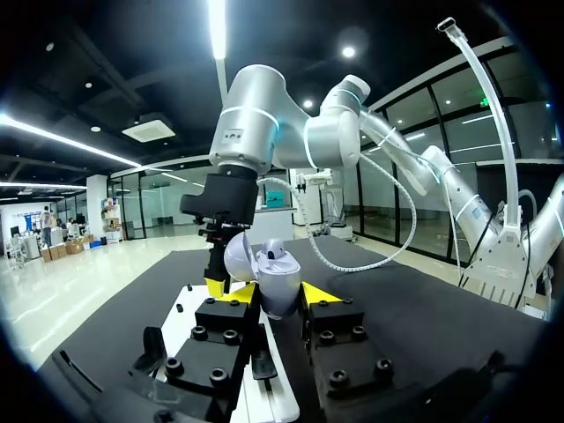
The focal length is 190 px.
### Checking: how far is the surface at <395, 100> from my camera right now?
187.5 centimetres

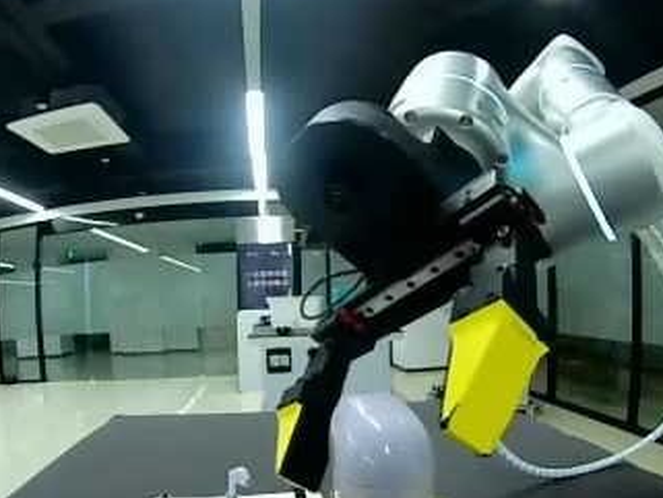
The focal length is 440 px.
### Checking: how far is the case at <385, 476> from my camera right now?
9.7 centimetres

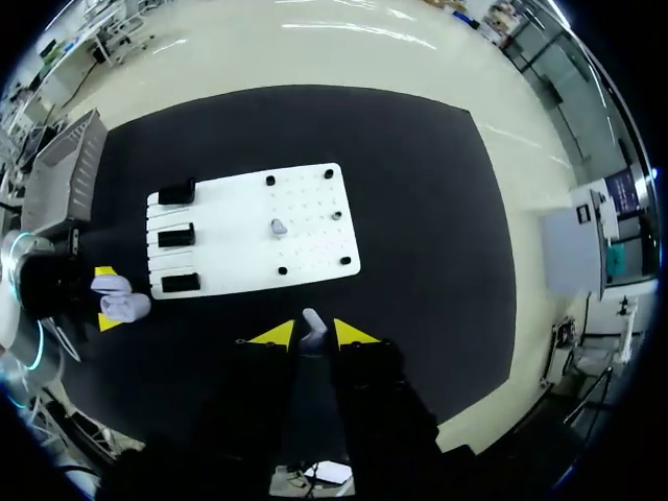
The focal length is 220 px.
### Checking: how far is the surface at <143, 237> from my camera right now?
25.2 centimetres

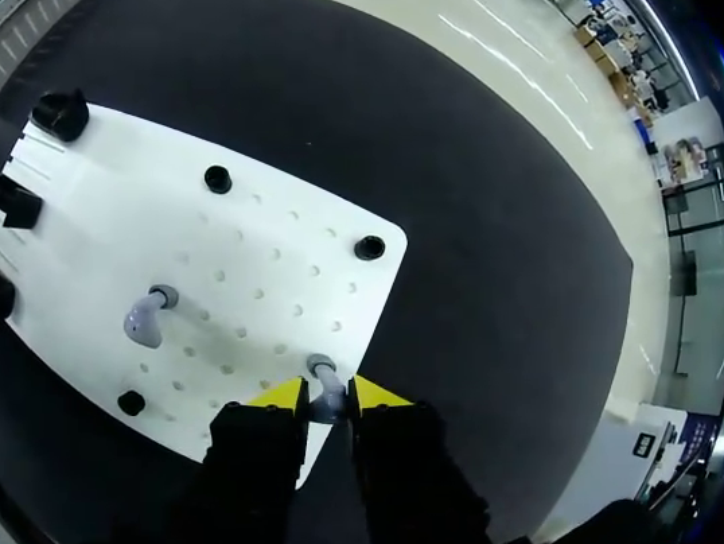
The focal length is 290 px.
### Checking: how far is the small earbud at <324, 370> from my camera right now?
12.2 centimetres

